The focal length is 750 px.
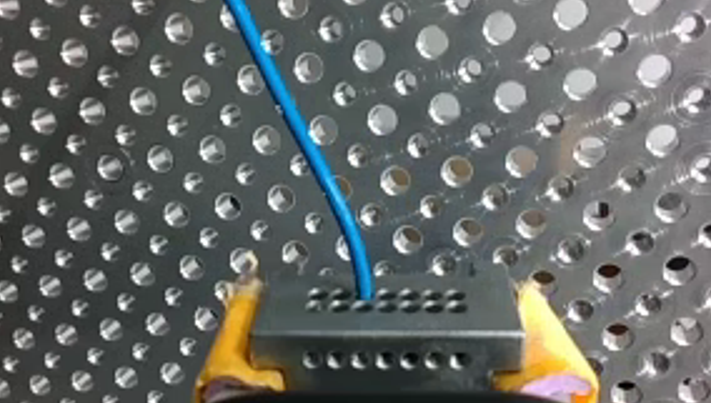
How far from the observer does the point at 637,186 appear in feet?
0.726

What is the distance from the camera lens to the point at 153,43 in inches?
9.79

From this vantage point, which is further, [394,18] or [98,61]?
[98,61]

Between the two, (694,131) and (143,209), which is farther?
(143,209)

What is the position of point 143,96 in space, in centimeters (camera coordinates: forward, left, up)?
(25.6, 7.1, 3.5)

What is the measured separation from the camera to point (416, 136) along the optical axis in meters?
0.234

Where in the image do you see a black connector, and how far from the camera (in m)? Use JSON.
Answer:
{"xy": [386, 346], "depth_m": 0.114}

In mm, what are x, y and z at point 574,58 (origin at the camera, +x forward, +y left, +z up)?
(216, -63, 41)

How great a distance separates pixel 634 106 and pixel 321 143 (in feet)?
0.313

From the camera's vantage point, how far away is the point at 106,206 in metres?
0.271

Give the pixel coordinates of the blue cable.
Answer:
[279,88]

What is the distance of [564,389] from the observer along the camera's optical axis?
0.117m

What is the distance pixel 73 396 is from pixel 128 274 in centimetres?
6.2

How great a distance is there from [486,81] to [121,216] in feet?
0.453

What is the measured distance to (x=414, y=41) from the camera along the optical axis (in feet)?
0.742

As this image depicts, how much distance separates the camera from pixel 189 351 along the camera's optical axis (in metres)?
0.281

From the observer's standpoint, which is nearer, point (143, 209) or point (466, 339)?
point (466, 339)

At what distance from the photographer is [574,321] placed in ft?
0.779

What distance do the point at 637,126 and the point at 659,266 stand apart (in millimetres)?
44
